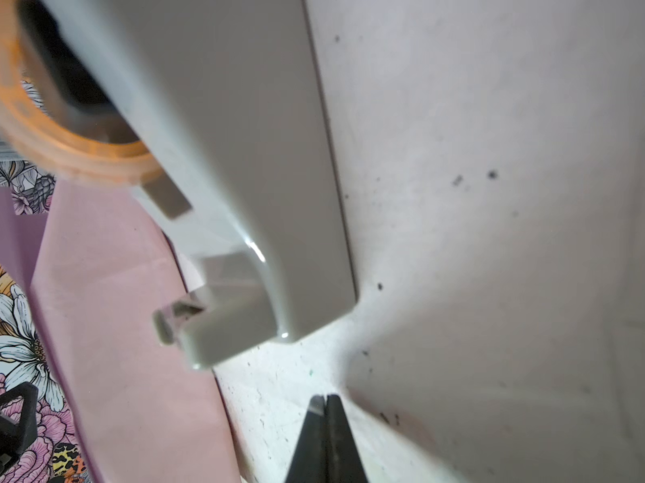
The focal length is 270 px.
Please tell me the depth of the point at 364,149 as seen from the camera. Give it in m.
0.064
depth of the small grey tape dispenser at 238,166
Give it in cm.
5.6
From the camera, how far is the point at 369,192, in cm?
6.6
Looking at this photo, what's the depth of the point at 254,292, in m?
0.063
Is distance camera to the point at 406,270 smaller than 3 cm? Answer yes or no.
No.
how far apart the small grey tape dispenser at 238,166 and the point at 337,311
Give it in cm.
4.3
